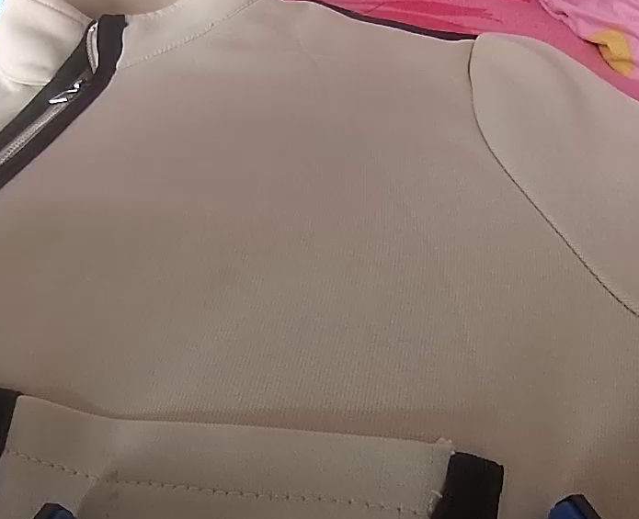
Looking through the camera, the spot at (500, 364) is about 12.5 centimetres away.
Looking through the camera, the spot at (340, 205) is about 16.9 centimetres away.
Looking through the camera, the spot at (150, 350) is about 13.0 centimetres away.
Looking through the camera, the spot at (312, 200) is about 17.1 centimetres away.
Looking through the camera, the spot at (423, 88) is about 23.2 centimetres away.
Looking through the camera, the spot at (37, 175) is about 19.3 centimetres away.
